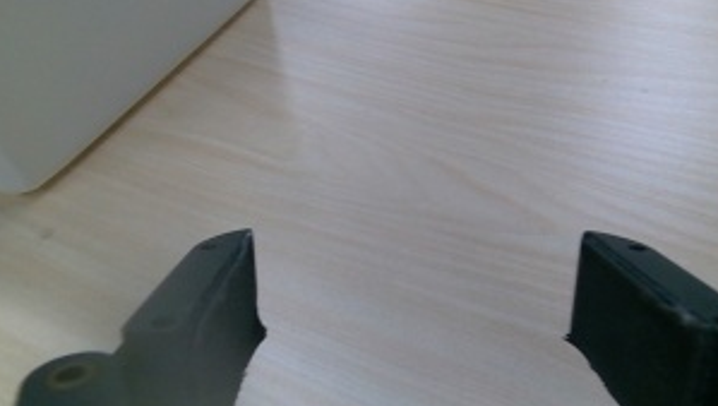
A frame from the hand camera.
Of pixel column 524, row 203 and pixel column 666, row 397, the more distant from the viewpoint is pixel column 524, row 203.
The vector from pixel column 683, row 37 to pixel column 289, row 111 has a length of 230 mm.
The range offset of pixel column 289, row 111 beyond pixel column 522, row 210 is 49 mm.
